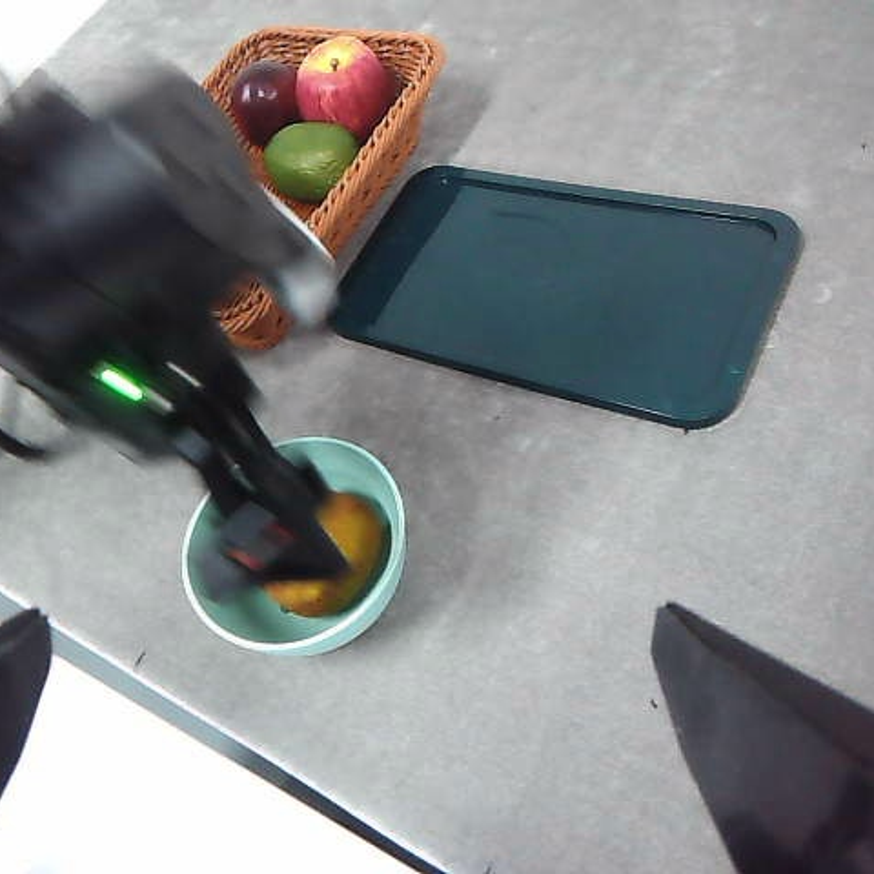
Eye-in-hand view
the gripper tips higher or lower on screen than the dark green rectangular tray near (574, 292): lower
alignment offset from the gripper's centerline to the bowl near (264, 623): 4.5 cm to the left; 17.5 cm down
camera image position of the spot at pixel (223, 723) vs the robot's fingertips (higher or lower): lower
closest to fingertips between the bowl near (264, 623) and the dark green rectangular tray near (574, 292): the bowl
